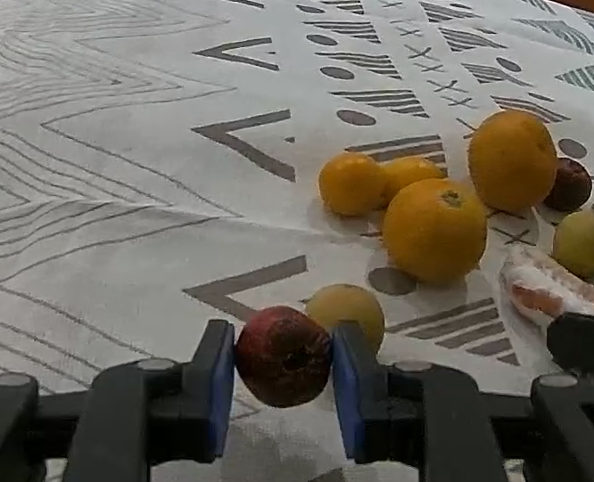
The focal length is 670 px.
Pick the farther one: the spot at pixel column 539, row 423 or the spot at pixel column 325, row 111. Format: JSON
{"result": "spot at pixel column 325, row 111"}

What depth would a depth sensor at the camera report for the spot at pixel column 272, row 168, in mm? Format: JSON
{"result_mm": 267}

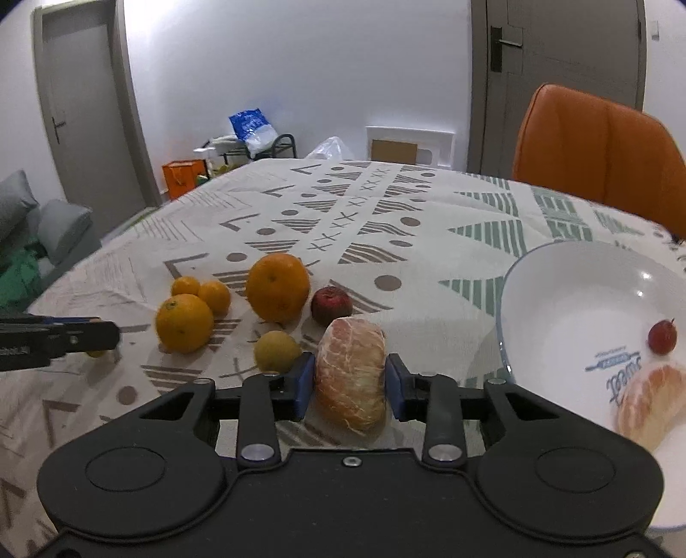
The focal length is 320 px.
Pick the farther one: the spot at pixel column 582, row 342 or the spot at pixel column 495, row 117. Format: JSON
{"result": "spot at pixel column 495, row 117"}

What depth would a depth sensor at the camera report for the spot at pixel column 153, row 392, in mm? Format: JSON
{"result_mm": 159}

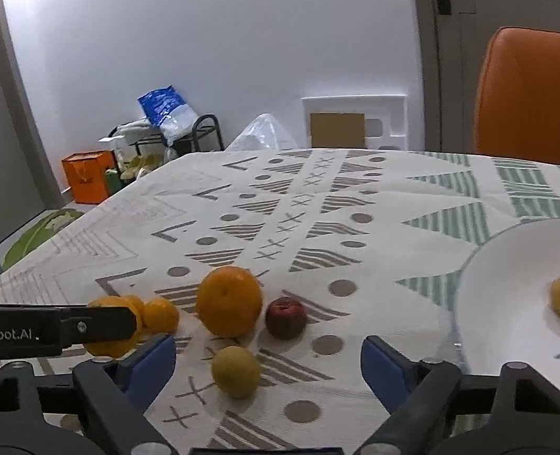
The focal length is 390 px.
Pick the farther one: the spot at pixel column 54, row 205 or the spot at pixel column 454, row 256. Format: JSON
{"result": "spot at pixel column 54, row 205"}

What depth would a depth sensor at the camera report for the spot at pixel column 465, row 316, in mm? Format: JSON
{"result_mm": 172}

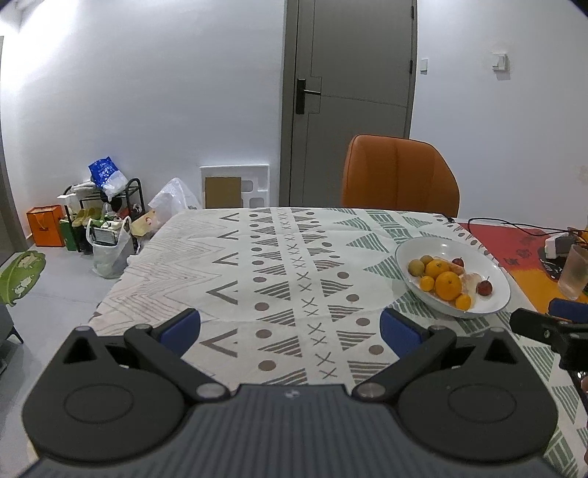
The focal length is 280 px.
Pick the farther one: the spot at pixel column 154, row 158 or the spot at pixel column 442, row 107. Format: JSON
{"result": "spot at pixel column 154, row 158"}

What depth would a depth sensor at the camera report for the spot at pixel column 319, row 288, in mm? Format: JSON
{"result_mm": 382}

